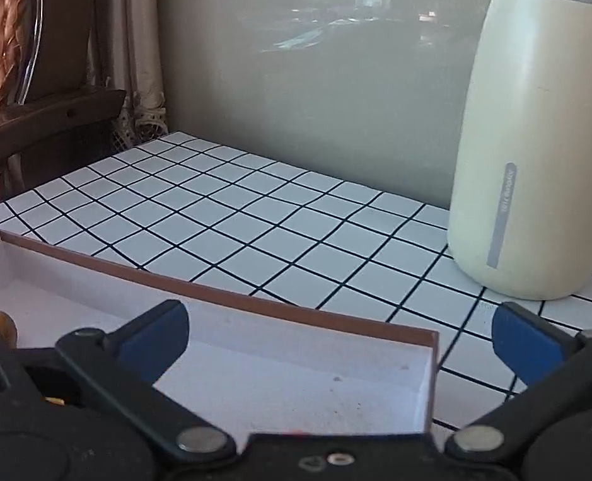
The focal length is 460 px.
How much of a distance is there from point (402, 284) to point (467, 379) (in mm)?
102

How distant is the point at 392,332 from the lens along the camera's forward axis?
9.60 inches

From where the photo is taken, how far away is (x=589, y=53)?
231mm

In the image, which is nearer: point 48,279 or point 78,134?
point 48,279

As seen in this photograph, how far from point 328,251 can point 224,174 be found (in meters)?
0.192

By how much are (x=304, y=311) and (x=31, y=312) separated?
211mm

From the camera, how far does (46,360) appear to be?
80 millimetres

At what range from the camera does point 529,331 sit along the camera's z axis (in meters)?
0.104

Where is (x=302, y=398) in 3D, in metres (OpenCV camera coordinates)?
(0.002, 0.089, 0.254)

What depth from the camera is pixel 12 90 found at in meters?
0.566

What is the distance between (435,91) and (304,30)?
0.570 ft

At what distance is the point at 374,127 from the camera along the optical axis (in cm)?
50.1

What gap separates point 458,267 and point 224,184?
26.5 cm

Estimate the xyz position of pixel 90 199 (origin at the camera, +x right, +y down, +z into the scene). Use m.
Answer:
(-0.224, -0.040, 0.474)

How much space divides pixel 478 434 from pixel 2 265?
37.6 cm

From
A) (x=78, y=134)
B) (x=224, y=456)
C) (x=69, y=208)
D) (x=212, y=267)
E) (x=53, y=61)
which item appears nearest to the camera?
(x=224, y=456)

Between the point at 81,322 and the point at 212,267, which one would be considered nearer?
the point at 81,322

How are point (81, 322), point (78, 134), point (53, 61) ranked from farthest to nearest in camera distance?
point (78, 134) → point (53, 61) → point (81, 322)

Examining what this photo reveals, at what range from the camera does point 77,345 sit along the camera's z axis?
8.3cm

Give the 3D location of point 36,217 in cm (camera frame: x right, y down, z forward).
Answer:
(-27.3, -1.8, 43.9)

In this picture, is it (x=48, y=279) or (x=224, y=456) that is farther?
(x=48, y=279)

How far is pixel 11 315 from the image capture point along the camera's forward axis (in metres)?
0.306

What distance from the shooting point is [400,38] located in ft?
1.441
